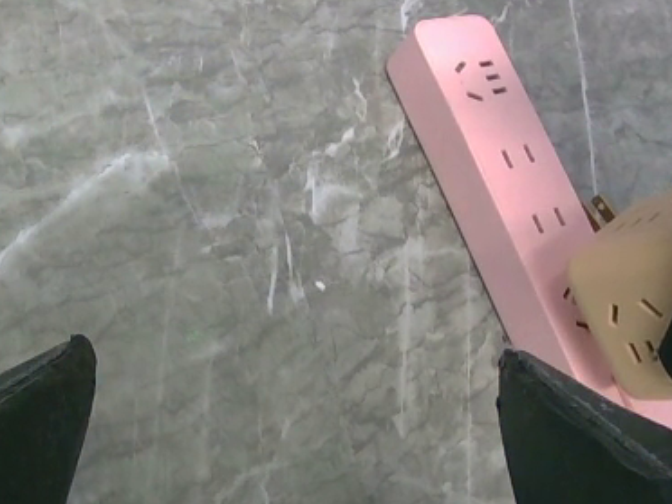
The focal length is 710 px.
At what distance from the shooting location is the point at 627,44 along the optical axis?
394 mm

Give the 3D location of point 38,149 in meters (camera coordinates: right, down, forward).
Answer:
(-0.094, -0.033, 0.223)

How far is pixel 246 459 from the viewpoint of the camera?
0.218 m

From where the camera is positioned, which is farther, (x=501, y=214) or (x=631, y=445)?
(x=501, y=214)

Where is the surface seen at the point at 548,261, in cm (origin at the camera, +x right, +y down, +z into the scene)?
(8.0, 0.4, 26.8)

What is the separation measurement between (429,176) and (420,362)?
0.262ft

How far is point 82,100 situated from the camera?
0.236 meters

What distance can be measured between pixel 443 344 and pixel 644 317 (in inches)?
2.97

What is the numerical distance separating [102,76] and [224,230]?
6.7cm

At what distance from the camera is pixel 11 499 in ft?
0.358

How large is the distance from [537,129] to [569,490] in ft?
0.691

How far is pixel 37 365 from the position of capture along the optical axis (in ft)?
0.410

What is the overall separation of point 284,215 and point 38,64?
96 millimetres

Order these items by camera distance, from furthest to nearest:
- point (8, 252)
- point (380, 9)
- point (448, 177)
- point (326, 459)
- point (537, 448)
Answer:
point (380, 9) > point (448, 177) > point (326, 459) > point (8, 252) > point (537, 448)

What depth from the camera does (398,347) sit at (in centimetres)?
25.7

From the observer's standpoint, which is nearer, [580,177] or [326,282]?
[326,282]

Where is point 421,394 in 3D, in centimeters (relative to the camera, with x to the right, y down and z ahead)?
(3.1, 5.2, 25.5)

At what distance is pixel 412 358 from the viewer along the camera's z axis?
259 millimetres

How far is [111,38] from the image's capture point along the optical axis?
24.9cm

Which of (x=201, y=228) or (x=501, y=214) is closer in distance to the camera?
(x=201, y=228)

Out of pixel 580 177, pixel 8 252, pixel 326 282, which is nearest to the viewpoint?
pixel 8 252

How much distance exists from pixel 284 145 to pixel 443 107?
0.064 metres

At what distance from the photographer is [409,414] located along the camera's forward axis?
0.250 metres
